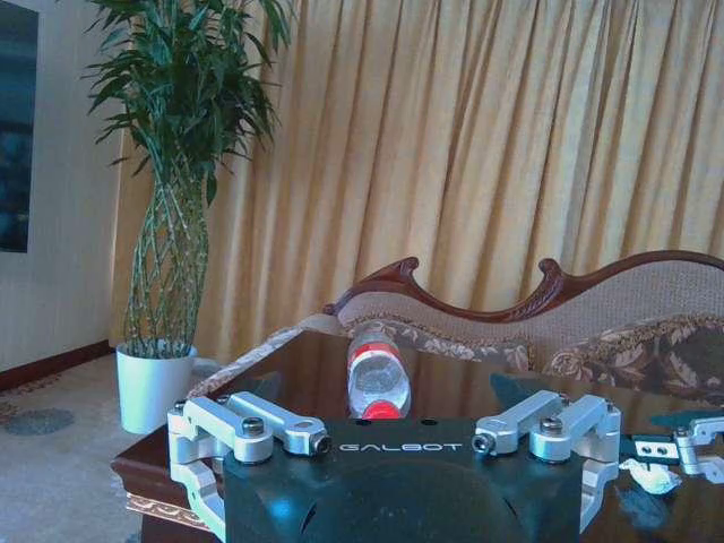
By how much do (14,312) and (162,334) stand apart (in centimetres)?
75.8

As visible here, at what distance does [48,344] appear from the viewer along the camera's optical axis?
2292 millimetres

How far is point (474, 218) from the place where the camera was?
2333 mm

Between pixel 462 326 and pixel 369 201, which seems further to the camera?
pixel 369 201

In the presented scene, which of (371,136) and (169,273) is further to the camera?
(371,136)

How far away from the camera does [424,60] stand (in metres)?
2.311

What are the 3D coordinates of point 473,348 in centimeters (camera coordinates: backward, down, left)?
(-165.1, 26.5, -40.5)

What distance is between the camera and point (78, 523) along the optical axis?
1.341 metres

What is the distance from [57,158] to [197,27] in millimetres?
1091

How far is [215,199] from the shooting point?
2.480m

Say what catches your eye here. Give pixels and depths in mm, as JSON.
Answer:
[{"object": "small white scrap", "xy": [655, 479], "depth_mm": 383}, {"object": "bottle", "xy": [376, 371], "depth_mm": 447}]

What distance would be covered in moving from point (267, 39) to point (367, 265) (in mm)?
1350

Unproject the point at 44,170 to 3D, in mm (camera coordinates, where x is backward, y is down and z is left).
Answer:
(-2122, -515, 1534)

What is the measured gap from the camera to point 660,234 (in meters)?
2.226

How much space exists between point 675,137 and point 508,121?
2.658 feet

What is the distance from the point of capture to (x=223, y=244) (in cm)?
254.5

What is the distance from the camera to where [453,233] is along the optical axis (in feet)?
7.810

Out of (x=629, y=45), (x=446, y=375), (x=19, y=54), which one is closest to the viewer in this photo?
(x=446, y=375)
